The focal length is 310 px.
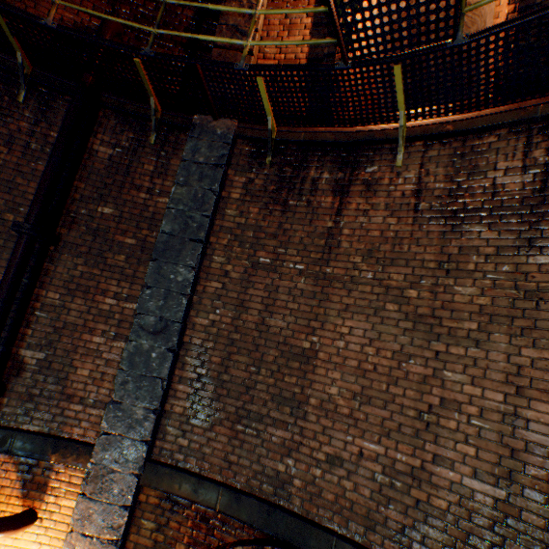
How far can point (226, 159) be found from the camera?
4656 millimetres

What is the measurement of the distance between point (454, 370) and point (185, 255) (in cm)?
357

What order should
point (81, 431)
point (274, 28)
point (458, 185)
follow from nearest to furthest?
point (458, 185), point (81, 431), point (274, 28)

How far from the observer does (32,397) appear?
4.16 meters

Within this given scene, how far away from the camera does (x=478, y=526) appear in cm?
262

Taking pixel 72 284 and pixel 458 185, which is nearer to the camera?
pixel 458 185

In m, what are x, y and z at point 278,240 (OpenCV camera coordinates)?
(0.06, -0.47, 4.39)

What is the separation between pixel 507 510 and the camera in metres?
2.55

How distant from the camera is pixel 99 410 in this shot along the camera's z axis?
13.6ft

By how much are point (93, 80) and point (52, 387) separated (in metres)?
4.36

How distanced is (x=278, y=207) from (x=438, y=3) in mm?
2649

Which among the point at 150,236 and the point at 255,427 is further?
the point at 150,236

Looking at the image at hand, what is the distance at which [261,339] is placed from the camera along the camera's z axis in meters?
4.08

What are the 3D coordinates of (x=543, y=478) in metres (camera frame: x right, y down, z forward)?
(2.27, 1.71, 2.47)

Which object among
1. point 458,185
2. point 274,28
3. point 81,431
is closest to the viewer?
point 458,185

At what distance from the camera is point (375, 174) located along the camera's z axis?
4160 mm

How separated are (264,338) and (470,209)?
9.49 ft

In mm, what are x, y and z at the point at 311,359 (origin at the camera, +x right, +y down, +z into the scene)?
(464, 1064, 3810)

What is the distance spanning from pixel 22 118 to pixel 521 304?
682cm

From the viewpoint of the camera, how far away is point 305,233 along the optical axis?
430 centimetres

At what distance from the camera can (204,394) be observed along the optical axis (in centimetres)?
407

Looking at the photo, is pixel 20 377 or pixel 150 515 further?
pixel 20 377

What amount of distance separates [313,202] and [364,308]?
5.48 ft
